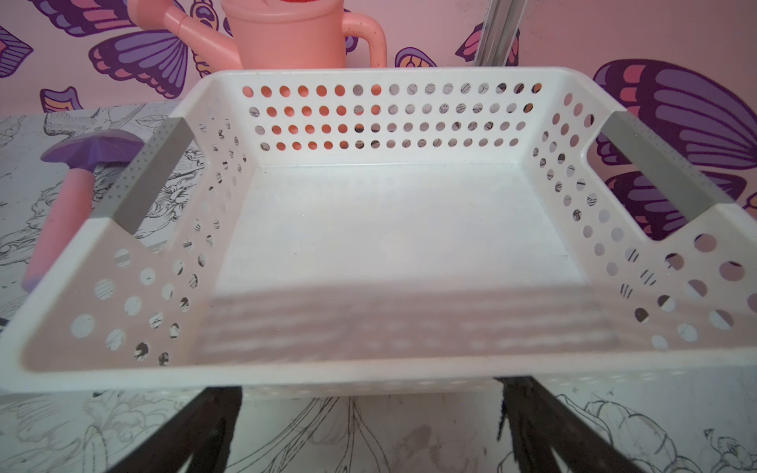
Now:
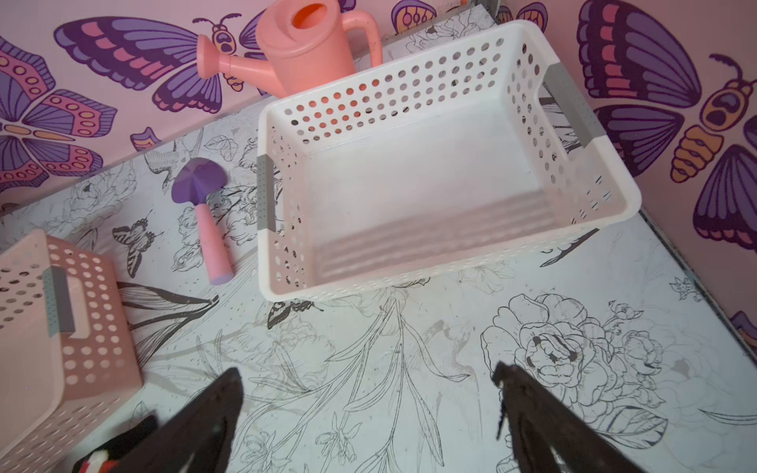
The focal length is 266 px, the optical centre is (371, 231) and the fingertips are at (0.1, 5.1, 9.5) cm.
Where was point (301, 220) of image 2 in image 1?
[214, 243]
